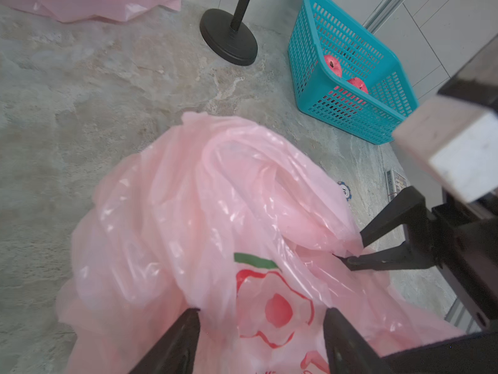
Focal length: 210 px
Question: Left or right: where is the bag at (64,13) relative to the jaws?
Answer: left

Question: Would the bag at (64,13) remain out ahead of the end effector after it moves 560 mm forward? Answer yes or no.
Answer: No.

Question: Given the wrist camera frame, should the end effector be moved up or down to point directly at the bag at (64,13)?
Answer: up

